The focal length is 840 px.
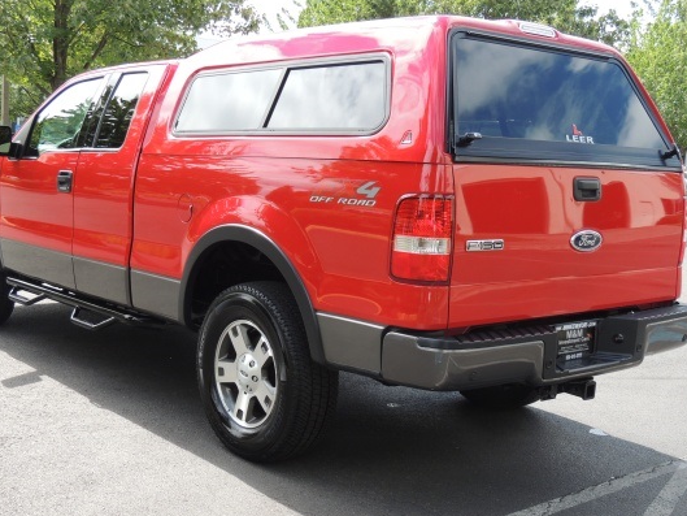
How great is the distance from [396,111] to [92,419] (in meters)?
2.49

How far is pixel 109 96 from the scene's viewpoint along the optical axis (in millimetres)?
5390

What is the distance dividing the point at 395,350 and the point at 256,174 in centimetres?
118

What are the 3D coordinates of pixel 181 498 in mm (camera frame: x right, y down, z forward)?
(-714, 1057, 3719)

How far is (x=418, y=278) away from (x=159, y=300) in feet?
6.24

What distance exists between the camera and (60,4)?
12876 mm

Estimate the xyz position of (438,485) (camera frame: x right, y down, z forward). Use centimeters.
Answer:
(45, 107, 402)

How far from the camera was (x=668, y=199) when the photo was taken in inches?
170

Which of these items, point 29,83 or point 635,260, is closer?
point 635,260

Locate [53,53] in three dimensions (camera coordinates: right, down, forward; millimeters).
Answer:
(-4676, -3292, 13476)

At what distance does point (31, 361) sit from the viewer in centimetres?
578

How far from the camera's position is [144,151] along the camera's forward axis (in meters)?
4.85

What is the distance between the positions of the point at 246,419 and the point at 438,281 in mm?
1377

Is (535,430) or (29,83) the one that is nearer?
(535,430)

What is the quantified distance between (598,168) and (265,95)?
167 cm

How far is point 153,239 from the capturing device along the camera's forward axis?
4.72 metres

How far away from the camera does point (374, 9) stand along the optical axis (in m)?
19.6

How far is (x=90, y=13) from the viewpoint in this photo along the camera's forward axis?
489 inches

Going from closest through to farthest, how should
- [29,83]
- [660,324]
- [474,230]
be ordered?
1. [474,230]
2. [660,324]
3. [29,83]

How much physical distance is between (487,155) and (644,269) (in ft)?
4.02

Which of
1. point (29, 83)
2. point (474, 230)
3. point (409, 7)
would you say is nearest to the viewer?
point (474, 230)

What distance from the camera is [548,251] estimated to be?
12.3ft

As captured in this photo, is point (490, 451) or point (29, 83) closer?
point (490, 451)
